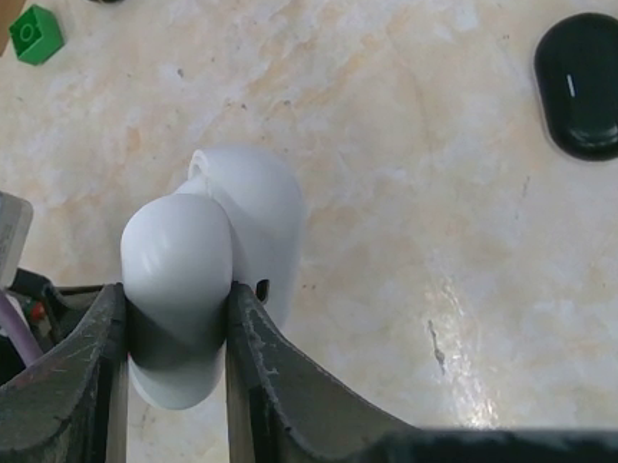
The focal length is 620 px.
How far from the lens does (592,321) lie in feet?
1.01

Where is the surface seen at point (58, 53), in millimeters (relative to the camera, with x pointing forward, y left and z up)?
(450, 193, 138)

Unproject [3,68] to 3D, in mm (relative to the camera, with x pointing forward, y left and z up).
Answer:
(474, 252, 135)

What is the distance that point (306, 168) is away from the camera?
36.6 cm

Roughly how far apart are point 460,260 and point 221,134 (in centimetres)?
16.2

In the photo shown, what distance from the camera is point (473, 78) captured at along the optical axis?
33.3 cm

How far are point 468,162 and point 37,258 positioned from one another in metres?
0.31

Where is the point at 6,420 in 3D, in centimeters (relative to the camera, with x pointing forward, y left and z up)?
(6.9, 3.6, -2.3)

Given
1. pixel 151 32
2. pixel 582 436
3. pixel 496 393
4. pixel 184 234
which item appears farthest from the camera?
pixel 151 32

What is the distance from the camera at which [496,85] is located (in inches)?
12.95

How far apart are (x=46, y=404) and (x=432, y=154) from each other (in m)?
0.29

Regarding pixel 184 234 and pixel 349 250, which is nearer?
pixel 184 234

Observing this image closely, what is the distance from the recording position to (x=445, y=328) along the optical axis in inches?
13.12

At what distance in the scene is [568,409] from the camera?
311 mm

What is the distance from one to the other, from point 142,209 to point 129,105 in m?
0.32

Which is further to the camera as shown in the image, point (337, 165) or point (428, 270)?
point (337, 165)

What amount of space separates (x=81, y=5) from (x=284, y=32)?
0.585 ft

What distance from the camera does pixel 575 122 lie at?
0.966 ft

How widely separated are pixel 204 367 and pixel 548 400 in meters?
0.22

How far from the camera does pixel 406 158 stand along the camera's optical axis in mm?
344

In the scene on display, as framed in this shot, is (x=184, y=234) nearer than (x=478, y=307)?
Yes

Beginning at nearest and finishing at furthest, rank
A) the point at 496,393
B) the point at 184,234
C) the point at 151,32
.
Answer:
1. the point at 184,234
2. the point at 496,393
3. the point at 151,32

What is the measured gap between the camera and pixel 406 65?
0.35 m
